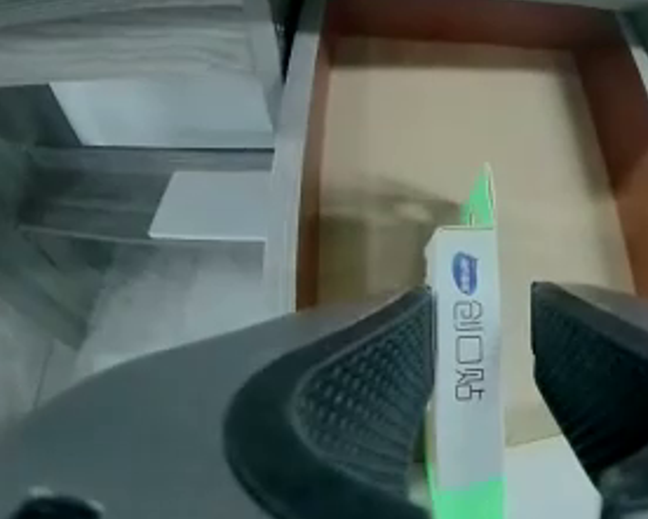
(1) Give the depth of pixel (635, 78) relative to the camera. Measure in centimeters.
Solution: ~12.6 cm
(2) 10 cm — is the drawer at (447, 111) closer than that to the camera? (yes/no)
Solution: no
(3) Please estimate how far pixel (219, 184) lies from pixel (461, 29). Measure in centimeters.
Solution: ~52.6 cm
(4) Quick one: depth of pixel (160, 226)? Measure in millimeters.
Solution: ~614 mm
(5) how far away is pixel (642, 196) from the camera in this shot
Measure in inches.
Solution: ~5.7 in
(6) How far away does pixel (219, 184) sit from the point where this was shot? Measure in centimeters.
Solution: ~64.3 cm
